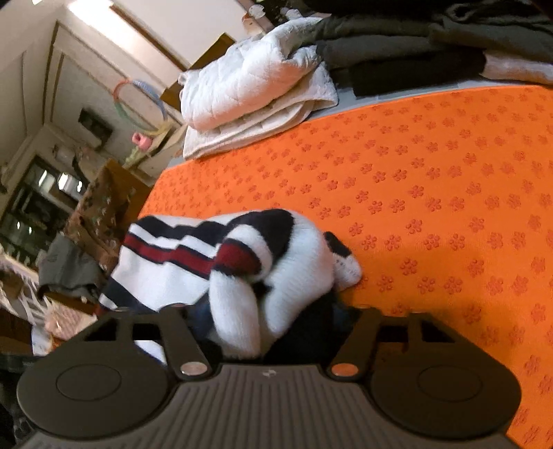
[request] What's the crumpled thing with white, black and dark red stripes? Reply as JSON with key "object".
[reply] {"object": "striped cloth or garment"}
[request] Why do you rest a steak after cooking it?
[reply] Resting lets the juices settle back into the meat so fewer run out when you cut it.
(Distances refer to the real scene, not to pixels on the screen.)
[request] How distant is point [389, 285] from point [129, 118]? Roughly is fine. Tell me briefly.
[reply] About 360 cm, straight-line.
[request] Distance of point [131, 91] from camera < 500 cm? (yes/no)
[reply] yes
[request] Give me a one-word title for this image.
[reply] Laundry
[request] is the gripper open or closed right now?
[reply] The gripper is open.
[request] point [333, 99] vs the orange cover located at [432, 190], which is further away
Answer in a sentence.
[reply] Point [333, 99] is further away.
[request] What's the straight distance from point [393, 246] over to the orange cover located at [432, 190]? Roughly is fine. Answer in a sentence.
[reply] They're about 5 cm apart.
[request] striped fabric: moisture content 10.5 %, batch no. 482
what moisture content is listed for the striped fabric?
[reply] The listed moisture content is 10.5 %.
